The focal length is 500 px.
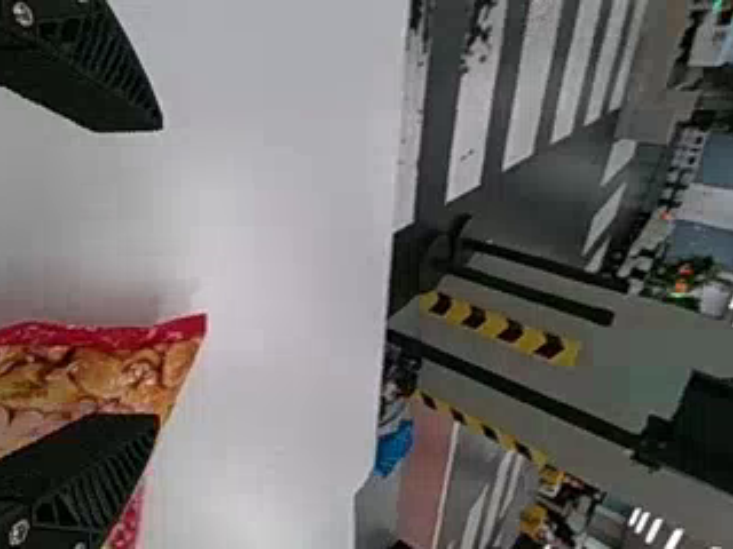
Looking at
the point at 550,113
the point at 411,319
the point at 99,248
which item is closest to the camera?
the point at 99,248

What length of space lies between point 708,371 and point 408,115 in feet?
5.687

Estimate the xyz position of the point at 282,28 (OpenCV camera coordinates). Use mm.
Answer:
(-63, -186, 369)

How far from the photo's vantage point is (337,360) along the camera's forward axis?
0.588 meters

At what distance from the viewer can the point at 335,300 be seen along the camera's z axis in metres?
0.542

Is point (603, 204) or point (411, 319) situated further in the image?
point (603, 204)

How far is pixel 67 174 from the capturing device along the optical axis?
0.900 feet

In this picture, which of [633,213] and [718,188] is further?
[718,188]

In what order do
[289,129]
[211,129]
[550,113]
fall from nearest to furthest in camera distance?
[211,129]
[289,129]
[550,113]

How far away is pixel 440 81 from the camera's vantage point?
83.84 inches

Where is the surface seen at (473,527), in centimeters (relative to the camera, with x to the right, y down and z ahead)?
(135.5, 325.2, 641.2)

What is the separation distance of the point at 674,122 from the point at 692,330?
4.161 metres

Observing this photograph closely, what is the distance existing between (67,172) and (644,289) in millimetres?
11101

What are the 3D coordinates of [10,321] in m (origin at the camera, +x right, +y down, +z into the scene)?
(-0.203, 0.027, 0.273)

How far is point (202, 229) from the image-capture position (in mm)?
365

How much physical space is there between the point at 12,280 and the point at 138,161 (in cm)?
10.0

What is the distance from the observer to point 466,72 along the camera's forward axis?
7.498ft

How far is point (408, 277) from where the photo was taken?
2.488 m

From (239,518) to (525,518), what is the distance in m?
10.755

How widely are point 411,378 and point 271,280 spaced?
2.428 metres

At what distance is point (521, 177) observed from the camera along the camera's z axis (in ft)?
11.334

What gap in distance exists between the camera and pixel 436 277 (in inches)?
105.27

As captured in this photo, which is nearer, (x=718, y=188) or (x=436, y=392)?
(x=436, y=392)
